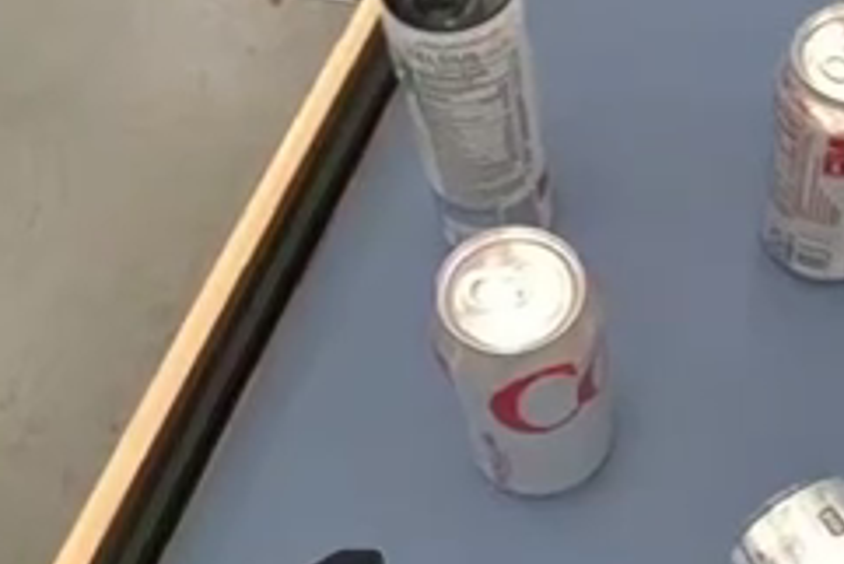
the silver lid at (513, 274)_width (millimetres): 56
